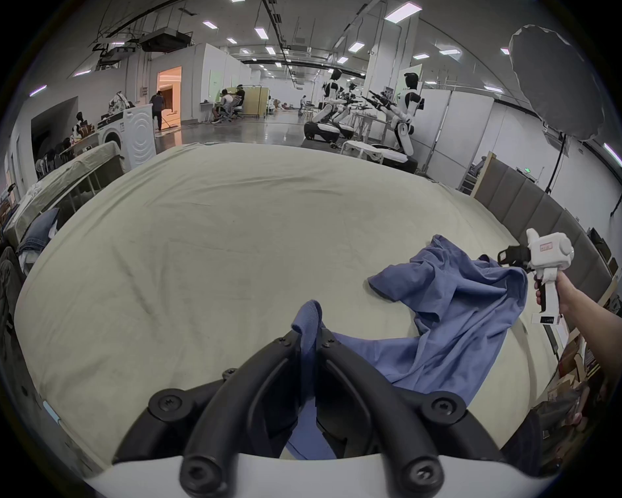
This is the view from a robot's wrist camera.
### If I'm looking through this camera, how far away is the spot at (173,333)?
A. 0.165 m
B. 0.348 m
A

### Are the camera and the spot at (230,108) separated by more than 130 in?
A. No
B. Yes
B

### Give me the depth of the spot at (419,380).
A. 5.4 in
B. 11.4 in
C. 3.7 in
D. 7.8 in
A

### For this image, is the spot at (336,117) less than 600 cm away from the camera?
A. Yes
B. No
A

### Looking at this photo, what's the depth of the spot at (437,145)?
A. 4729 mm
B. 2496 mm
B

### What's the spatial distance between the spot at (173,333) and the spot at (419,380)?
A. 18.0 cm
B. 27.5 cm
B

